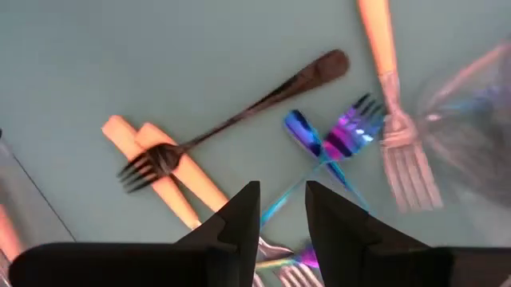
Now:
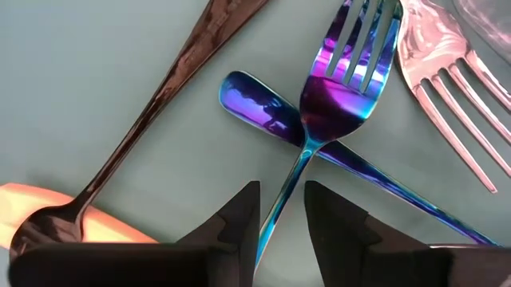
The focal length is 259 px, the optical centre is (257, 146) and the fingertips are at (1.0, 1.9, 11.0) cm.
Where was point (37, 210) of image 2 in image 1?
[159, 143]
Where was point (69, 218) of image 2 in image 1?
[174, 154]
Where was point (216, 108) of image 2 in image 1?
[278, 126]
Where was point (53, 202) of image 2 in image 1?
[168, 142]
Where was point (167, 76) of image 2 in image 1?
[258, 101]
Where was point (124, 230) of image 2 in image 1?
[201, 175]
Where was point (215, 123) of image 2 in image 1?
[275, 133]
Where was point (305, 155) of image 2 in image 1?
[317, 163]
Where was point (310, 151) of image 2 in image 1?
[320, 163]
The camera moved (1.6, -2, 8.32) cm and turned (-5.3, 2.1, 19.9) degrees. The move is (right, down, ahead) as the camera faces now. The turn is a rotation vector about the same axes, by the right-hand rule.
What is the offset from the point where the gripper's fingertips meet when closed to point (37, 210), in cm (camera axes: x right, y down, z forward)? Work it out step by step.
Match in image 1: (159, 143)
Lens distortion: small
Corrected for the turn = (159, 143) rotated by (5.3, -2.1, -19.9) degrees = (149, 155)
Shift in x = 149 - 37 = 112 px
Pixels from centre = 149 - 257 = -108 px
Depth = (focal length × move right - pixels from centre × move ahead) / shift = (259 × 1.6 - (-108) × 8.32) / 112 = (414.4 - (-898.56)) / 112 = 1312.96 / 112 = 11.7 cm
Right of the camera ≈ -10.1 cm
Down from the camera ≈ 2.9 cm
Offset = (right, down, depth) - fingertips = (-10.1, 2.9, 11.7) - (1.0, 1.9, 11.0) = (-11.1, 1.0, 0.7) cm
Between the fingers? no
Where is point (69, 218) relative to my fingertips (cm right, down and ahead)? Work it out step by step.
Match in image 1: (174, 154)
Lens distortion: small
Corrected for the turn = (174, 154) rotated by (5.3, -2.1, -19.9) degrees = (168, 160)
Shift in x = 168 - 69 = 99 px
Pixels from centre = 168 - 257 = -89 px
Depth = (focal length × move right - pixels from centre × move ahead) / shift = (259 × 1.6 - (-89) × 8.32) / 99 = (414.4 - (-740.48)) / 99 = 1154.88 / 99 = 11.7 cm
Right of the camera ≈ -8.7 cm
Down from the camera ≈ 3.3 cm
Offset = (right, down, depth) - fingertips = (-8.7, 3.3, 11.7) - (1.0, 1.9, 11.0) = (-9.7, 1.4, 0.7) cm
Between the fingers? no
